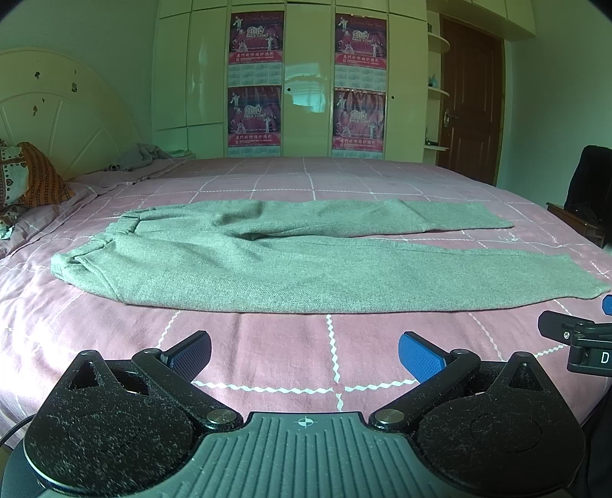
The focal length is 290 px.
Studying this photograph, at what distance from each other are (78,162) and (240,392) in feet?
4.74

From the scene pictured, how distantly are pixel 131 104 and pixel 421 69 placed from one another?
2235mm

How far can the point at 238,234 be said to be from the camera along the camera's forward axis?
509mm

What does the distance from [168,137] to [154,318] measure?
2.14 metres

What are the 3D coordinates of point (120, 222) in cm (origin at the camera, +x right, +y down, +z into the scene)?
(-40.3, -8.7, 53.0)

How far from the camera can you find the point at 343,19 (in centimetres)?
166.4

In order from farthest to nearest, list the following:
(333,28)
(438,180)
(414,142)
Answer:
(414,142) > (333,28) > (438,180)

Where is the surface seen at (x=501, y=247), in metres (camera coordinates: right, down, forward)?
(0.387, -0.032, 0.487)

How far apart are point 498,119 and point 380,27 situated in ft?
5.84

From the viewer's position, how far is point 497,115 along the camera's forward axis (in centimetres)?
244.2

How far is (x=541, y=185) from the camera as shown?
2.20 meters

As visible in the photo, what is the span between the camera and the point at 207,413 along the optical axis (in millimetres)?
63

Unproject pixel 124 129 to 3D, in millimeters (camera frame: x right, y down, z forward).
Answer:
(-1167, -855, 1446)

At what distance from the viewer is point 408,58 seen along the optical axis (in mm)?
1835

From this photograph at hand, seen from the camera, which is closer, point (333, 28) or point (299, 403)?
point (299, 403)

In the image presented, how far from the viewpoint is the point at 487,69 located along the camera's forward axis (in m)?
2.20

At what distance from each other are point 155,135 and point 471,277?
7.656 feet

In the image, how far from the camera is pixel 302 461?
0.05 metres

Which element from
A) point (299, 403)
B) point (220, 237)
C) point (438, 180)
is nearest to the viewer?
point (299, 403)

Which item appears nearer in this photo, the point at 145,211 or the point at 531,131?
the point at 145,211

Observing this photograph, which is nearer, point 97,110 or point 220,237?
point 220,237

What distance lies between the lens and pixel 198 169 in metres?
1.24

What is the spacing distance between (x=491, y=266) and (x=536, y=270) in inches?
3.92
